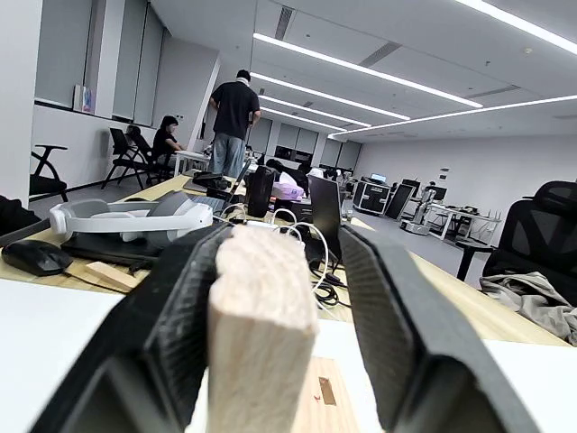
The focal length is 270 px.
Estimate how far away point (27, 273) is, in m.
0.40
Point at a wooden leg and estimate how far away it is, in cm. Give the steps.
Location: (262, 333)
Endpoints: (207, 329), (317, 330)
Size in pixels = √((317 - 207)² + (330 - 329)²) = 110 px
Actual size ≈ 2.5 cm
Depth = focal length × actual size / size in pixels = 270 × 2.5 / 110 = 6.1 cm
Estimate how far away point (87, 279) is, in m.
0.42
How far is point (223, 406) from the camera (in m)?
0.07
